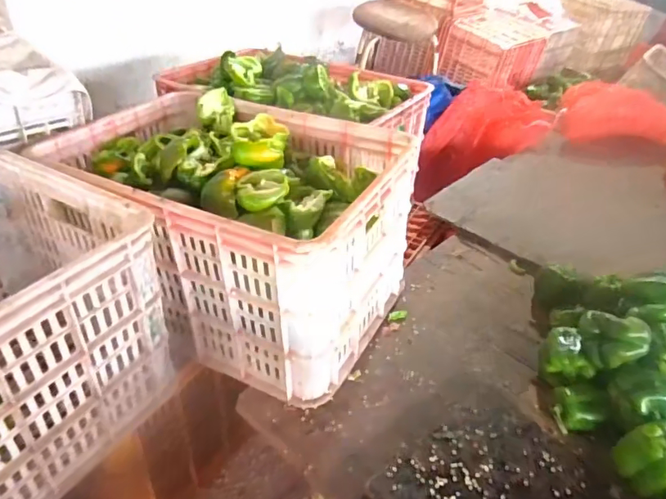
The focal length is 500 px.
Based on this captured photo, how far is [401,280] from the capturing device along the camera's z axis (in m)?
0.90

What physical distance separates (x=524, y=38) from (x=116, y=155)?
5.133 feet

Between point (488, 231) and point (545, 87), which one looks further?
point (545, 87)

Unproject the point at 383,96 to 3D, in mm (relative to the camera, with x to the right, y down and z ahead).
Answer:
(102, -310, 1009)

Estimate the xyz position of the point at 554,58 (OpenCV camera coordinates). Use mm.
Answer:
(919, -794, 2077)

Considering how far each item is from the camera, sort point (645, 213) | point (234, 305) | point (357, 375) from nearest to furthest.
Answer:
point (234, 305), point (357, 375), point (645, 213)

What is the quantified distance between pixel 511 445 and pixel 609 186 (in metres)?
0.86

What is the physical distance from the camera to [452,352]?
0.81 metres

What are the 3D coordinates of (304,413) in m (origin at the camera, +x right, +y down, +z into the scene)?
(-0.040, 0.231, 0.703)

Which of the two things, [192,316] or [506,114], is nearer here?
[192,316]

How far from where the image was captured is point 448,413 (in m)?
0.70

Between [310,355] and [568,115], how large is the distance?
1.12m

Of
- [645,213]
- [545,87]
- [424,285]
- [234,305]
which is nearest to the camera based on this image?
[234,305]

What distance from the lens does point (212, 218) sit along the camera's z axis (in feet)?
1.89

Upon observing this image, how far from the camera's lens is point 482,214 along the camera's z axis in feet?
3.49

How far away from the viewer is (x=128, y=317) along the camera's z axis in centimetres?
59.9

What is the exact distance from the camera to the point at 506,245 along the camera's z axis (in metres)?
1.05

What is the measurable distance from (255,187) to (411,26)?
1056 mm

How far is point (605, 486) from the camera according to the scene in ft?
2.04

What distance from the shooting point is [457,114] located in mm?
1465

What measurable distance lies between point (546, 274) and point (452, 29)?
1.15 meters

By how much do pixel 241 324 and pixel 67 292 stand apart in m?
0.23

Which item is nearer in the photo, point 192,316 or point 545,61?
point 192,316
